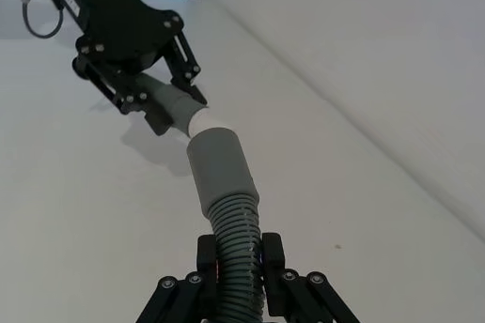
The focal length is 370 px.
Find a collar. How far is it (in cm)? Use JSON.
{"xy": [221, 172], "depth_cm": 17.5}
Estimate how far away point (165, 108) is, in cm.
23.9
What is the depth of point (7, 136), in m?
0.373
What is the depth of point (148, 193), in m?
0.345
